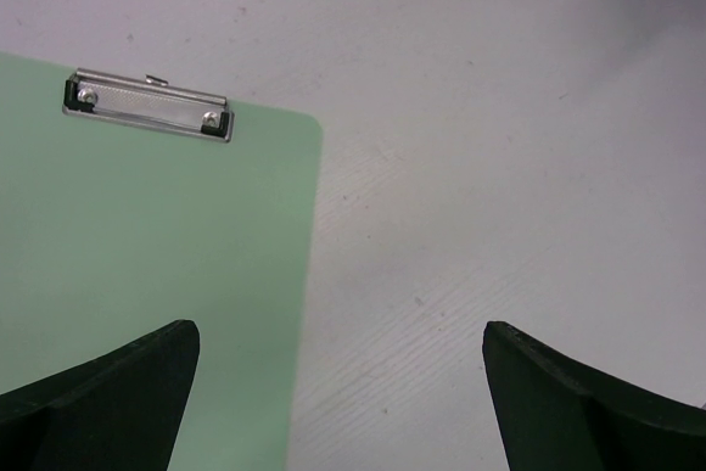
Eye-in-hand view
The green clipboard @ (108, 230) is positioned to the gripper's left.
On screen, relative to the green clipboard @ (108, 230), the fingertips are lower.
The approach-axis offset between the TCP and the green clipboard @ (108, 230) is 0.12 m.
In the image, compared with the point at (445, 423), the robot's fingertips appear higher.
